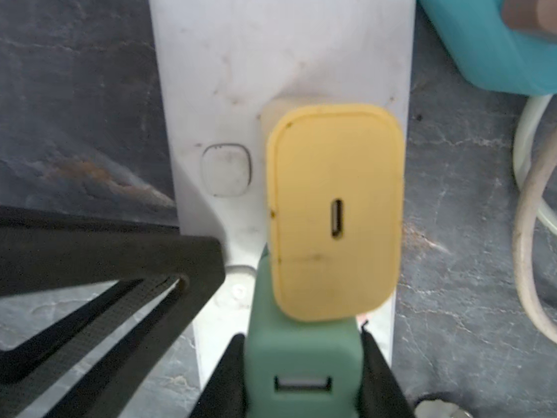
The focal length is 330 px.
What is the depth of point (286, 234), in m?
0.069
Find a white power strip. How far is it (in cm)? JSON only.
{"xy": [283, 46], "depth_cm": 9.9}
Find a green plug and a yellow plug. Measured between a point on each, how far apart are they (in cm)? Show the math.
Green plug: at (300, 371), depth ~ 7.3 cm
Yellow plug: at (332, 227), depth ~ 7.0 cm
Offset in the image plane ~ 3.0 cm
Depth offset = 7.3 - 7.0 = 0.3 cm
Total distance = sqrt(offset in the image plane**2 + depth offset**2) = sqrt(3.0**2 + 0.3**2) = 3.0 cm
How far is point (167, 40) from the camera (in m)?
0.098
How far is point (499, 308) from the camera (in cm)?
16.7
